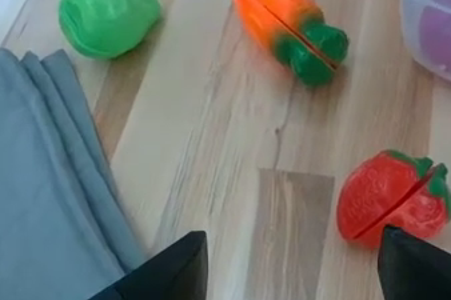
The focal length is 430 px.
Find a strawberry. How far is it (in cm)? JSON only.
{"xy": [394, 195], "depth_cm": 17.2}
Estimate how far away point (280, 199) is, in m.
0.224
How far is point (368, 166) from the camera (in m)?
0.185
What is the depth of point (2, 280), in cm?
22.0
